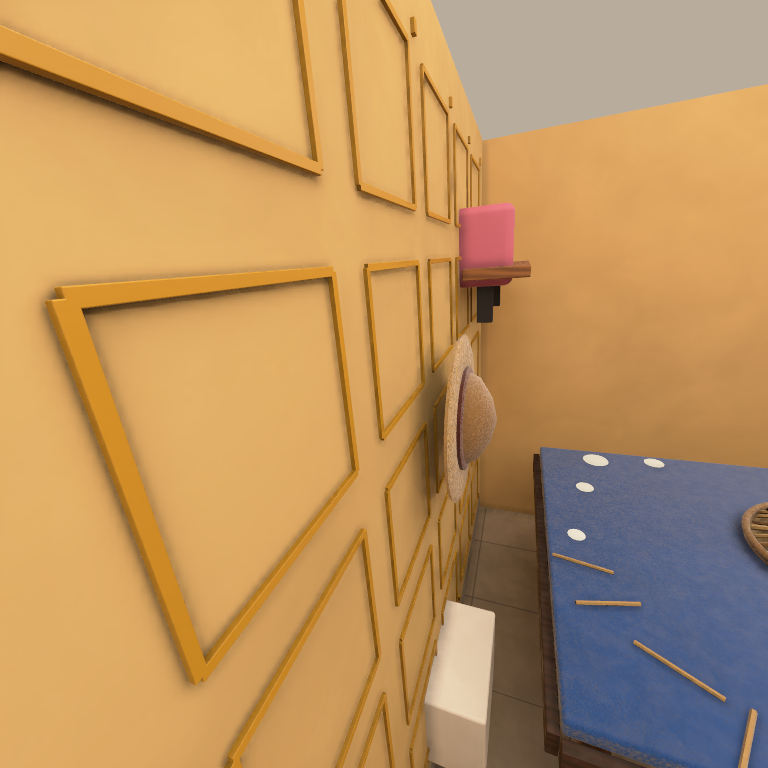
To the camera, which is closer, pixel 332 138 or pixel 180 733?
pixel 180 733

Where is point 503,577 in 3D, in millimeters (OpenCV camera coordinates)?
(677, 1097, 2003)

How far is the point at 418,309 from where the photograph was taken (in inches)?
32.09

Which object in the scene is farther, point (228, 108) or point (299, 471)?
point (299, 471)

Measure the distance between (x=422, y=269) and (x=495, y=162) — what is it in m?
1.439

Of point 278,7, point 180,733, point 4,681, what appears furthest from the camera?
point 278,7

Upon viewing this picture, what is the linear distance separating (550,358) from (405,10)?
1.792m

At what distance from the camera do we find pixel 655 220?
1.711 m

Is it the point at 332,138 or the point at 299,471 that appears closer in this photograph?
the point at 299,471

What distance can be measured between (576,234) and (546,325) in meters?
0.487

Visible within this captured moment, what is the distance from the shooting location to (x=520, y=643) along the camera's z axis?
165.8 cm

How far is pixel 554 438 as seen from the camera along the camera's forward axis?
223.1 centimetres

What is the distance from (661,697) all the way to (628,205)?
192.2 centimetres

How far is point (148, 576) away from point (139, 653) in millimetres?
49

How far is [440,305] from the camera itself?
1.049 meters

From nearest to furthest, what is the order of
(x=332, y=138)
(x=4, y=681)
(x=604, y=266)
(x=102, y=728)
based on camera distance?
(x=4, y=681) → (x=102, y=728) → (x=332, y=138) → (x=604, y=266)

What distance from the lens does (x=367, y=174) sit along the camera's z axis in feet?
1.751

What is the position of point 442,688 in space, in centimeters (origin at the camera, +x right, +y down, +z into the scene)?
(18.1, 94.1, 109.1)

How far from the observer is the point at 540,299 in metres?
1.999

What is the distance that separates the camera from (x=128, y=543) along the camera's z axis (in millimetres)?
223

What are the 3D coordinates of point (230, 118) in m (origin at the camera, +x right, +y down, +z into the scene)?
(-0.124, -0.214, 0.285)

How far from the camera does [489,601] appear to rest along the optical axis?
6.139 feet

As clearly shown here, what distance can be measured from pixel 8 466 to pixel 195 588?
0.161 metres
